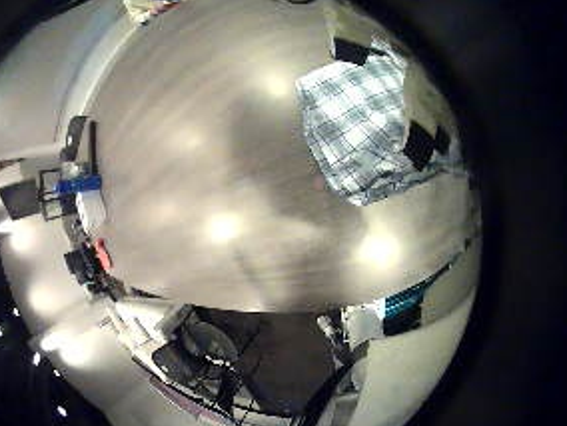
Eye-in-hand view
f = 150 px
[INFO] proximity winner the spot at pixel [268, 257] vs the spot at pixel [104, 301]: the spot at pixel [268, 257]
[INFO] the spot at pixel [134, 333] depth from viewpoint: 93.2 cm
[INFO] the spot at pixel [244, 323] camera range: 123.9 cm
